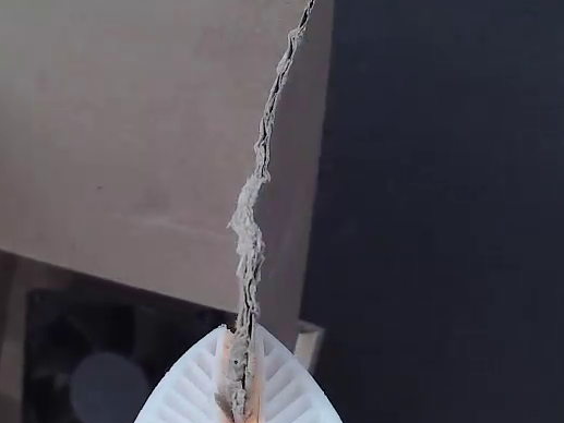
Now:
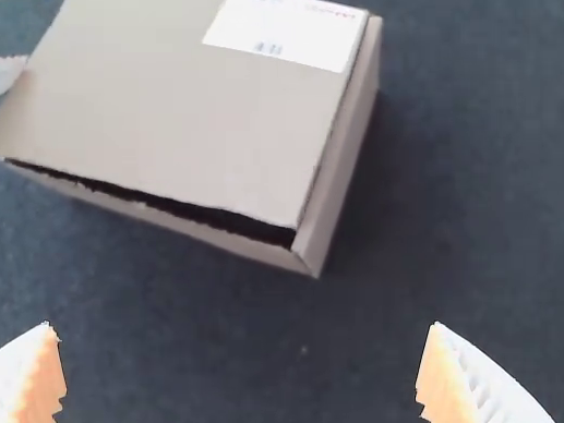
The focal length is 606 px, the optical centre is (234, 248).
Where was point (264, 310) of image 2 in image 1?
out of view
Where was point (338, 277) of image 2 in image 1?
out of view
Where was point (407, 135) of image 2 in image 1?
[365, 390]
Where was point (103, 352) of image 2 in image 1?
out of view
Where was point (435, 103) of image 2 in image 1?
[405, 340]
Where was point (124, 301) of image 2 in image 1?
out of view
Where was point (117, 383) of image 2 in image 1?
out of view
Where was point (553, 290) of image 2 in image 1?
out of view
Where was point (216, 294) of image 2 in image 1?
out of view
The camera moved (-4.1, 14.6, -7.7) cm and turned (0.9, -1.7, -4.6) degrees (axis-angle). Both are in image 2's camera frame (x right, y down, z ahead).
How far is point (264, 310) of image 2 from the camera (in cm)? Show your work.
Match in image 1: out of view, so can't triangulate
Estimated depth ≈ 34.9 cm
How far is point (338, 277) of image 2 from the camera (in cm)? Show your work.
Match in image 1: out of view, so can't triangulate
Estimated depth ≈ 34.3 cm
